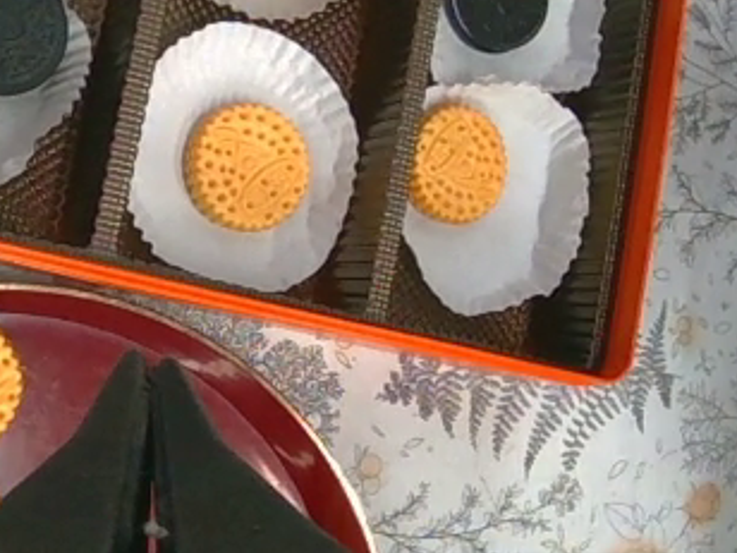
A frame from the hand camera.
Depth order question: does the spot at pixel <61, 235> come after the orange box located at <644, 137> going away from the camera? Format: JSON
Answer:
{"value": false}
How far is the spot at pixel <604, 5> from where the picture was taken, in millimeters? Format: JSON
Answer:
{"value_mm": 459}
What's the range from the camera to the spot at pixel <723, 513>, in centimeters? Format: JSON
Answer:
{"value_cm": 52.6}
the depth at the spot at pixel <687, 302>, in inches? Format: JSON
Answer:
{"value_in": 20.3}
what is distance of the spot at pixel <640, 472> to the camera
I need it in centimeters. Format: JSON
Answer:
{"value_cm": 49.9}
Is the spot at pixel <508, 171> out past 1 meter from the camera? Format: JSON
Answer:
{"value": false}
